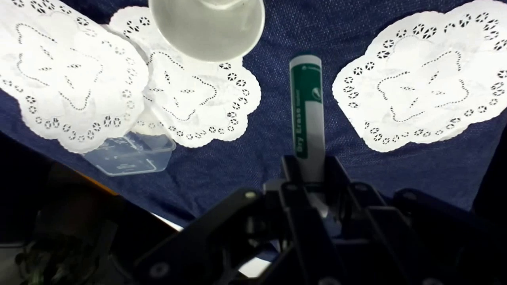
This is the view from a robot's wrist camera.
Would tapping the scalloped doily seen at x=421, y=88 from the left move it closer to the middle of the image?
No

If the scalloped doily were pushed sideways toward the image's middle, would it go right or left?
Left

